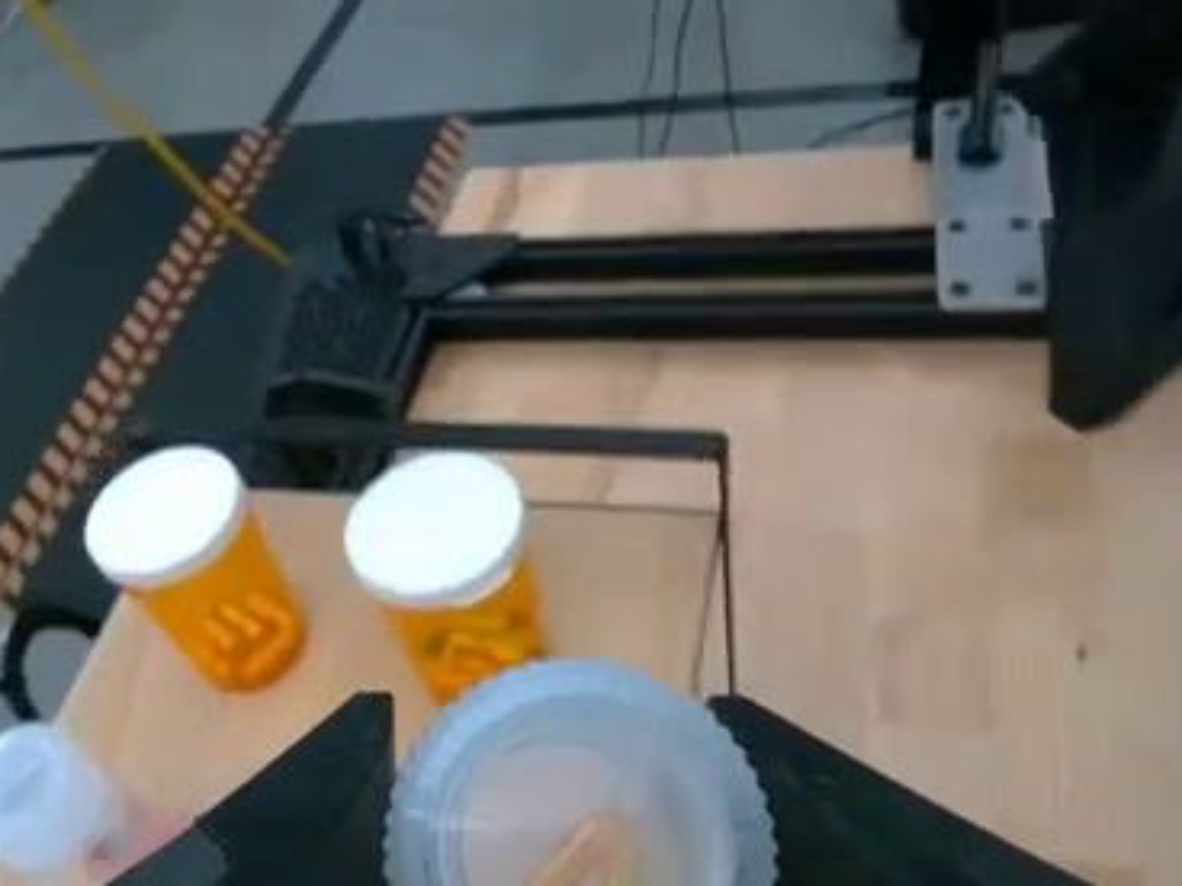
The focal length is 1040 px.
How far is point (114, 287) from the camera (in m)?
2.280
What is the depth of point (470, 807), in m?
0.087
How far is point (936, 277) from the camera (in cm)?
55.5
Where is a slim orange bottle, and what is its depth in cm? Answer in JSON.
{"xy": [171, 531], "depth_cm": 27.3}
